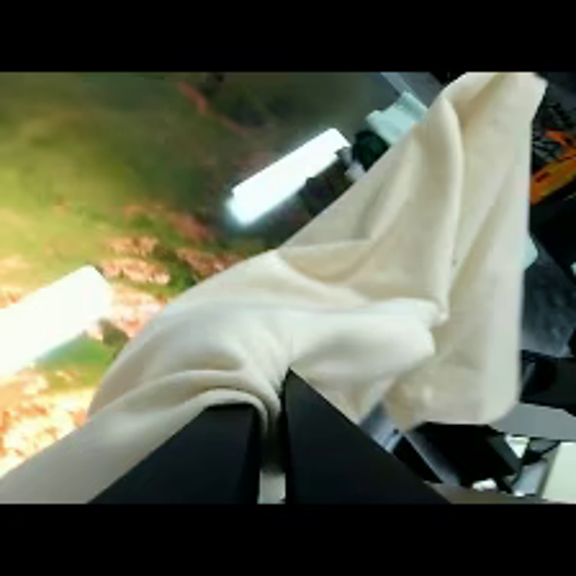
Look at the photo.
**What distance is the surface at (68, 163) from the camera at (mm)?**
718

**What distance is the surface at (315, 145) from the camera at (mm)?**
965

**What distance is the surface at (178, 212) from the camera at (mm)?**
770

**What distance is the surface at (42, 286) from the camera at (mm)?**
635

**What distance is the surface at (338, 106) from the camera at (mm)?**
1044

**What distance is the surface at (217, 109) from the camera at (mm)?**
889

